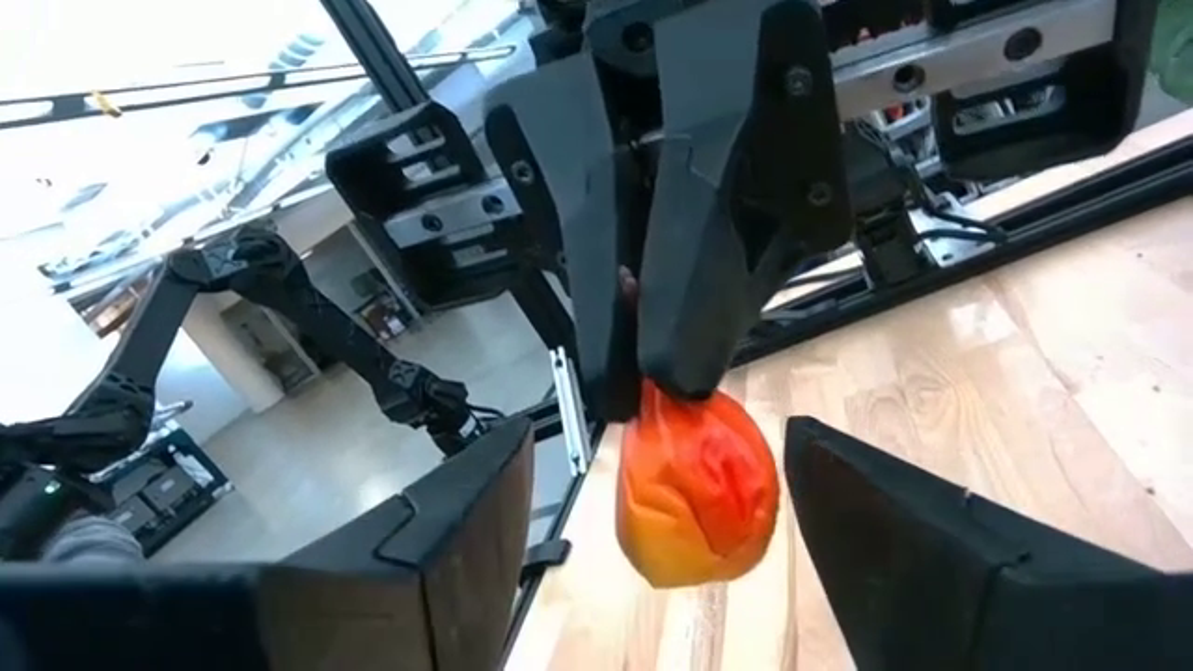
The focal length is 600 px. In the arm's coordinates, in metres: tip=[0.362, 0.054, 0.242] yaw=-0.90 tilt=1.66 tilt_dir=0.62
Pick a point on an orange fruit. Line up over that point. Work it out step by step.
Orange fruit: pixel (696, 479)
Going straight down, the gripper lands at: (656, 440)
Gap right in the picture ≈ 0.005 m
Gap up in the picture ≈ -0.024 m
Picture right, in the arm's axes = (cos(yaw), sin(yaw)) = (cos(-0.90), sin(-0.90)) = (0.622, -0.783)
Picture up, in the arm's axes = (-sin(yaw), cos(yaw)) = (0.783, 0.622)
Move = gap right × picture right + gap up × picture up = 0.005 × (0.622, -0.783) + (-0.024) × (0.783, 0.622) = (-0.016, -0.019) m
New position = tip + move = (0.362, 0.054) + (-0.016, -0.019) = (0.346, 0.035) m
Length of the move = √((-0.016)² + (-0.019)²) = 0.025 m
Lined up before moving (within 0.02 m)? 0.025 ≥ 0.02, so no
